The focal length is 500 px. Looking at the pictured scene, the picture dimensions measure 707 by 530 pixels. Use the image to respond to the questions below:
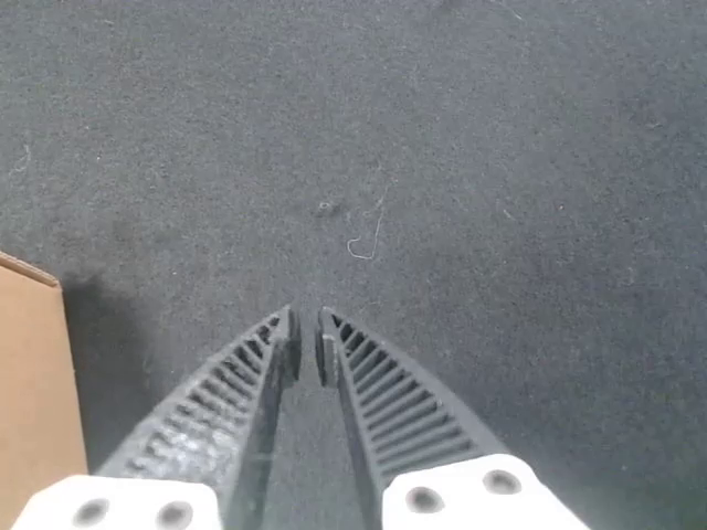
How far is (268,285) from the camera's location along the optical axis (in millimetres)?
189

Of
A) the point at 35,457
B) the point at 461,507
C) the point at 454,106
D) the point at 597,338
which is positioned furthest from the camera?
the point at 454,106

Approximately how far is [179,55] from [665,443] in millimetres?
241

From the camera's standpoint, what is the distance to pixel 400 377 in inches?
4.14

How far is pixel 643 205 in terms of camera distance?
0.589ft

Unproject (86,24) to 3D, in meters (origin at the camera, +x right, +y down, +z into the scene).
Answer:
(-0.125, -0.112, 0.242)

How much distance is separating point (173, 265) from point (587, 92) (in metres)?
0.175

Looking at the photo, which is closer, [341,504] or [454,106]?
[341,504]

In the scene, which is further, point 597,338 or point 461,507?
point 597,338

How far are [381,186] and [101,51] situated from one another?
0.495 ft

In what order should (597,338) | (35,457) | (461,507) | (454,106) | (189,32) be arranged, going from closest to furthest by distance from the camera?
(461,507), (35,457), (597,338), (454,106), (189,32)

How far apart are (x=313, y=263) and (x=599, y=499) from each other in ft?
0.397

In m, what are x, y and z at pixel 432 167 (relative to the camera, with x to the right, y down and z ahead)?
(0.033, -0.035, 0.195)

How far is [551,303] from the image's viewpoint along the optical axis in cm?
17.4

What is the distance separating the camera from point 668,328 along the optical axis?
16.6 cm

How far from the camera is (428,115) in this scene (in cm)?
20.3

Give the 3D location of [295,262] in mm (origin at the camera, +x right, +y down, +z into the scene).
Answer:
(-20, 2, 191)

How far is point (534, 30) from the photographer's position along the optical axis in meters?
0.208

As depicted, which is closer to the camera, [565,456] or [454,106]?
[565,456]

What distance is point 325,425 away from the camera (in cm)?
17.3

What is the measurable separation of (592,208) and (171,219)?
6.33 inches

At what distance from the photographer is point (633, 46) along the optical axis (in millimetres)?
200
